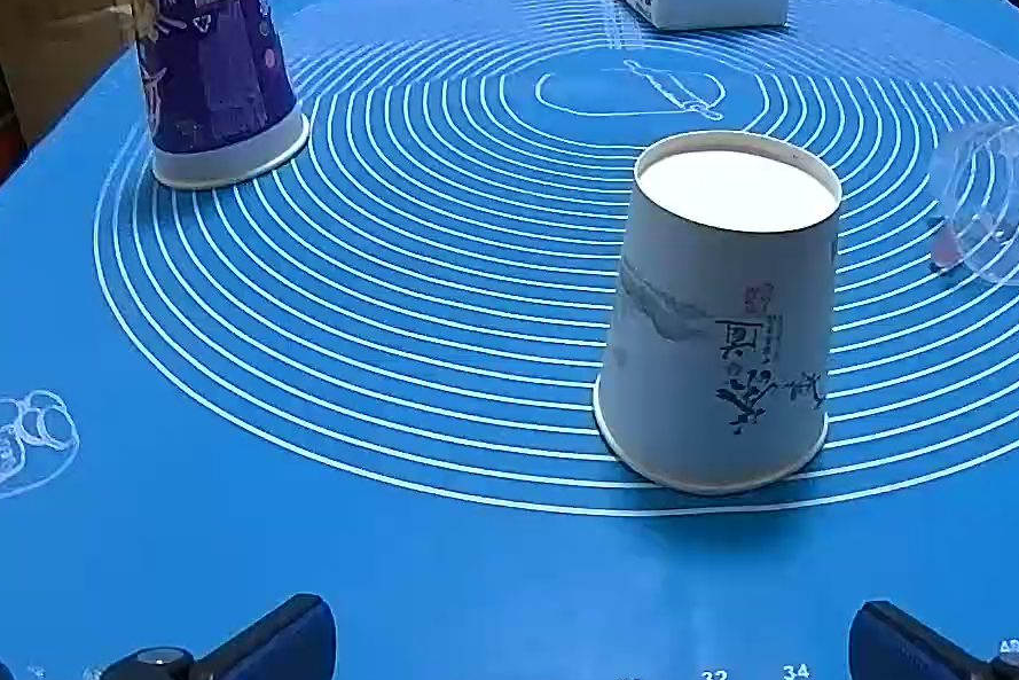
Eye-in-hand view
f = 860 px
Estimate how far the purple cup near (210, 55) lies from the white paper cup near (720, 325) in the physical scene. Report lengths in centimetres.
around 26.2 cm
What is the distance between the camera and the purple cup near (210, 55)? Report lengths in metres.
around 0.318 m
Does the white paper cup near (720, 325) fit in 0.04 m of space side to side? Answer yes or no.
no
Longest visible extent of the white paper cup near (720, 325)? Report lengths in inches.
around 3.8 in
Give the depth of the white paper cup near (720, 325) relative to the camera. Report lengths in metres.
around 0.201 m
